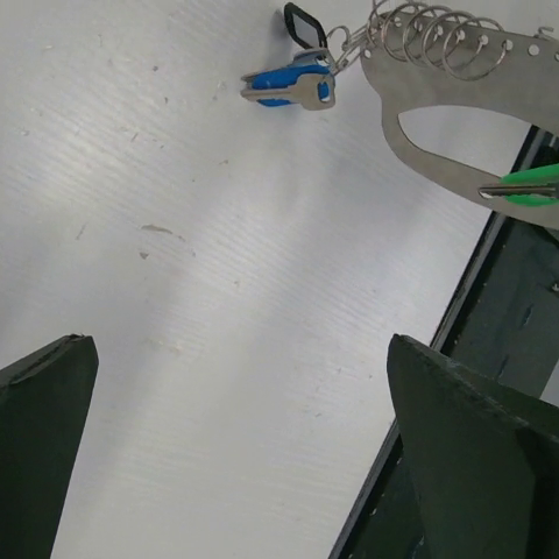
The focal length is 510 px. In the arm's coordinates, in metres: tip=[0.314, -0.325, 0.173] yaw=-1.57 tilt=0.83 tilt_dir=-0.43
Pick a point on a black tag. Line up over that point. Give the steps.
Black tag: at (304, 28)
Going straight down, the gripper lands at: (130, 280)
Offset right in the picture ≈ 0.105 m
Offset up in the picture ≈ 0.147 m
Picture right, in the arm's axes = (cos(yaw), sin(yaw)) = (cos(-1.57), sin(-1.57)) = (0.001, -1.000)
Picture up, in the arm's axes = (-sin(yaw), cos(yaw)) = (1.000, 0.001)
Move = offset right × picture right + offset up × picture up = 0.105 × (0.001, -1.000) + 0.147 × (1.000, 0.001) = (0.147, -0.105) m
Target = tip + move = (0.314, -0.325) + (0.147, -0.105) = (0.461, -0.430) m
Distance to move = √(0.147² + (-0.105)²) = 0.181 m
Already lined up (within 0.02 m)? 0.181 ≥ 0.02, so no
